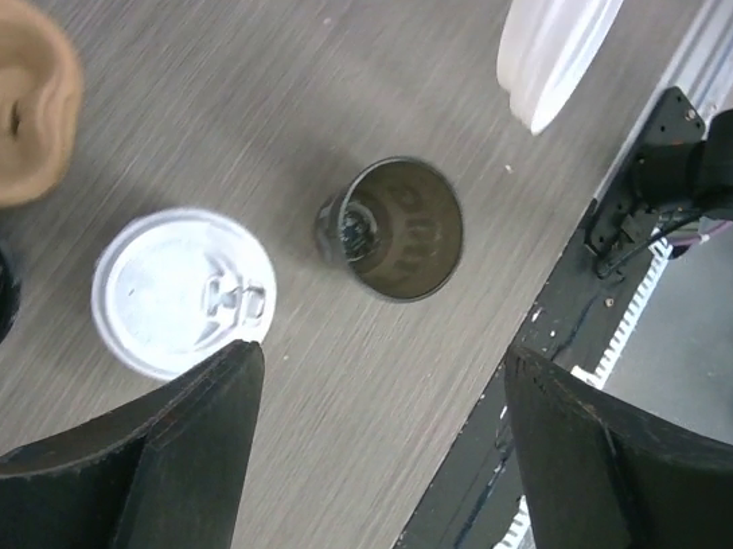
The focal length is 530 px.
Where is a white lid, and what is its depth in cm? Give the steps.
Pixel: (184, 281)
Endpoints: (96, 323), (265, 252)
Size in the image = √((265 - 96)² + (323 - 252)²) = 183 px
Physical size ≈ 8.7 cm
Depth = focal length · physical size / size in the image = 530 · 8.7 / 183 = 25.2 cm
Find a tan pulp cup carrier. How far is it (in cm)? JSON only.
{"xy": [20, 61], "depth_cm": 28.4}
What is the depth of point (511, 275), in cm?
47.9
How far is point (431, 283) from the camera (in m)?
0.344
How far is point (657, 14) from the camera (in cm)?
53.6
